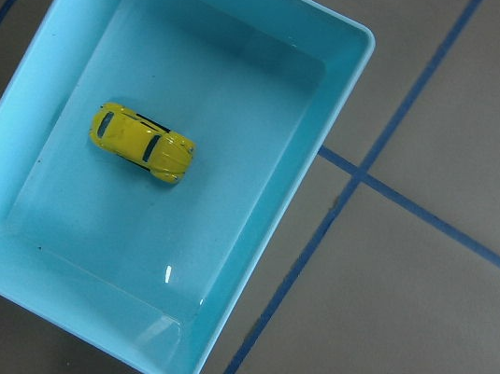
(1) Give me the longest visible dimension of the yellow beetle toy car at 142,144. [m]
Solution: 0.103 m
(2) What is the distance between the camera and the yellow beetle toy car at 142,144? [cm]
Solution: 41.1 cm
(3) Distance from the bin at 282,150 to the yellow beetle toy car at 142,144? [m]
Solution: 0.139 m
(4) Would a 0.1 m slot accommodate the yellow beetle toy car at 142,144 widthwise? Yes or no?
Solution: yes
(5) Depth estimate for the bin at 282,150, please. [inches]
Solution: 17.1 in
